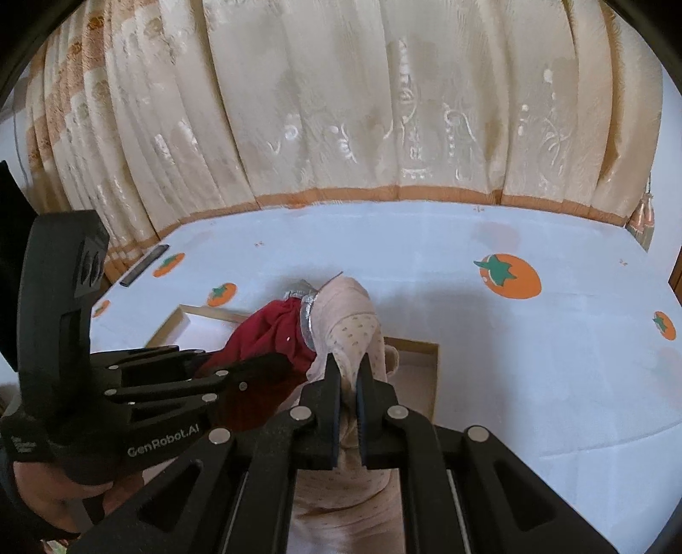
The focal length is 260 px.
the beige underwear seen at column 349, row 315 observed depth:
12 centimetres
camera-nearest of the red underwear seen at column 277, row 328 and pixel column 249, row 126:
the red underwear seen at column 277, row 328
depth of the bed sheet seen at column 511, row 341:
20 centimetres
pixel column 279, row 213 distance from lens:
53 centimetres
real distance the red underwear seen at column 277, row 328 to the bed sheet seen at column 511, row 341:
20 centimetres
which nearer pixel column 241, row 318 vs pixel column 553, row 412:
pixel column 553, row 412
